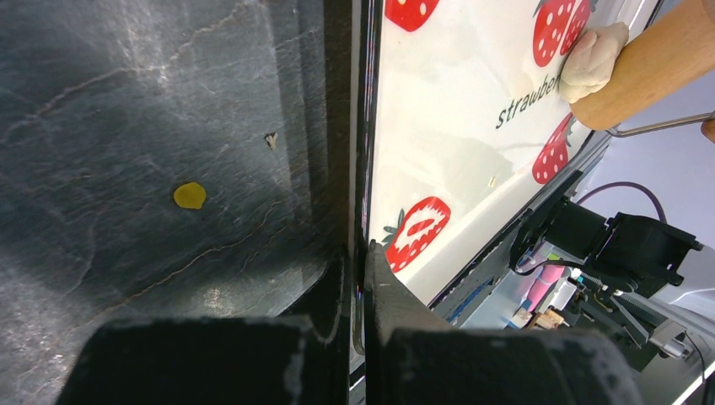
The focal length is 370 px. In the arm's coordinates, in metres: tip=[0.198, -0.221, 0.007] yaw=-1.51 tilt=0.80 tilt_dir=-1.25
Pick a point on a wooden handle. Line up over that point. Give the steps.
Wooden handle: pixel (666, 58)
Going straight down, the gripper lands at: (349, 242)
Offset right in the image ≈ 0.203 m
Offset up in the image ≈ 0.041 m
Image right, in the arm's axes = (cos(yaw), sin(yaw)) = (cos(-1.51), sin(-1.51)) = (0.061, -0.998)
Image up, in the arm's axes = (-sin(yaw), cos(yaw)) = (0.998, 0.061)
Move = offset right × image right + offset up × image up = 0.203 × (0.061, -0.998) + 0.041 × (0.998, 0.061) = (0.053, -0.200) m
Target = tip + move = (0.198, -0.221) + (0.053, -0.200) = (0.251, -0.421) m
Distance to move = √(0.053² + (-0.200)²) = 0.207 m
Lined up already (within 0.02 m)? 0.207 ≥ 0.02, so no
